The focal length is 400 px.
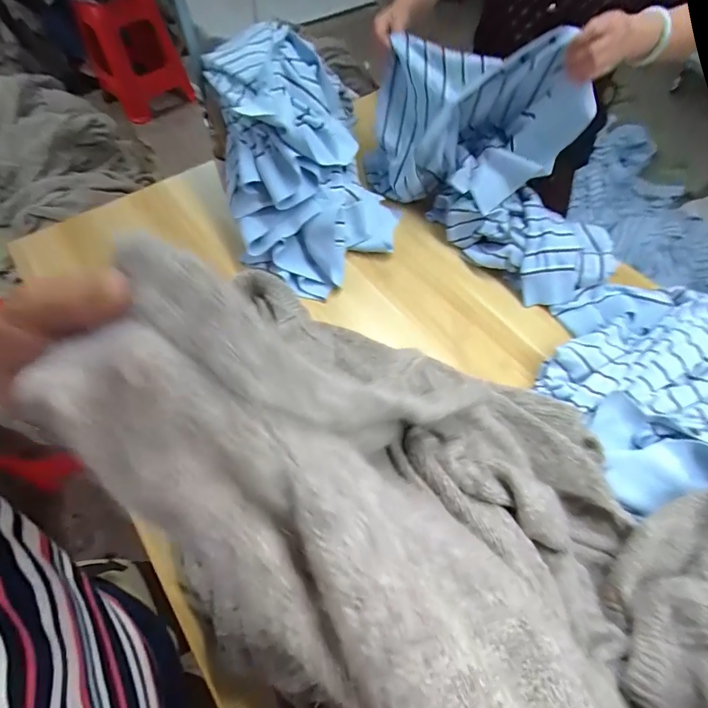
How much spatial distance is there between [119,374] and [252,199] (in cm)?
70.2

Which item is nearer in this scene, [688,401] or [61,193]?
[688,401]

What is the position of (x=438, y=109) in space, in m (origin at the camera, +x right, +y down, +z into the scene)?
(0.155, -0.447, 0.734)

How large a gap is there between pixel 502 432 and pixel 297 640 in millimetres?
457

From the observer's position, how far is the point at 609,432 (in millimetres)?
608

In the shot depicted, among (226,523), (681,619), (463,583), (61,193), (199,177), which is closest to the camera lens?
(226,523)

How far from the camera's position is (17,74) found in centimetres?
182.9

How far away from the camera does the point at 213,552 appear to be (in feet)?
0.49

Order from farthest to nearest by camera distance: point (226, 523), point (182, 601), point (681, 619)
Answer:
point (182, 601)
point (681, 619)
point (226, 523)

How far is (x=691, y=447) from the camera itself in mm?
567

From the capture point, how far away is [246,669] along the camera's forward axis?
451 mm

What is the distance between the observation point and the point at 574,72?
58.4 centimetres

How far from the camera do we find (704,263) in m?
1.44

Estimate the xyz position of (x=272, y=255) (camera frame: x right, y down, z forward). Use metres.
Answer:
(-0.157, -0.189, 0.772)

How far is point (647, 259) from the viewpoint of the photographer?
151.6 cm

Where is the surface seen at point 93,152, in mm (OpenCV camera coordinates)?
(-1081, -839, 1668)

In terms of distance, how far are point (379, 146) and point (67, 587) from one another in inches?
36.52

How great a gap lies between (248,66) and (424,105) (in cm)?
33.7

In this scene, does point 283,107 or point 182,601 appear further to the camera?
point 283,107

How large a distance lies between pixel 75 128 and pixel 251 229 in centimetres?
143.6

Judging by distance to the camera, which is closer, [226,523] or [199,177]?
[226,523]

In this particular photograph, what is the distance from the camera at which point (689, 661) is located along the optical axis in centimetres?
42.2

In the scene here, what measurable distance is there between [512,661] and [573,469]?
1.258ft
